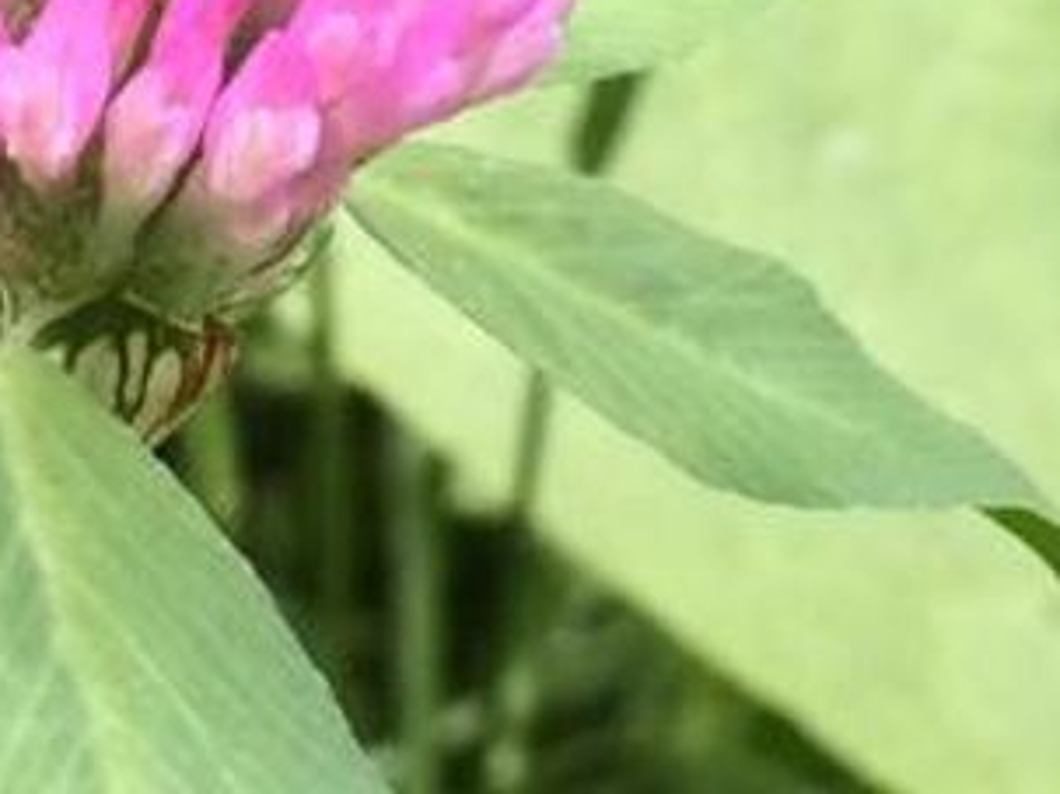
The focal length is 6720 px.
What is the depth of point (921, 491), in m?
0.206
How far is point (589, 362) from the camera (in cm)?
20.7
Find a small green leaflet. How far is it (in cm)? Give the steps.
Location: (676, 334)
Edges: (369, 173), (1040, 508)
Span in the image = sqrt((1040 - 369)^2 + (508 - 173)^2) = 750 px
True span ≈ 2.4 cm
Distance from the camera = focal length * true span / span in the image = 6720 * 2.4 / 750 = 21.5 cm
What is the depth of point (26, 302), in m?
0.206
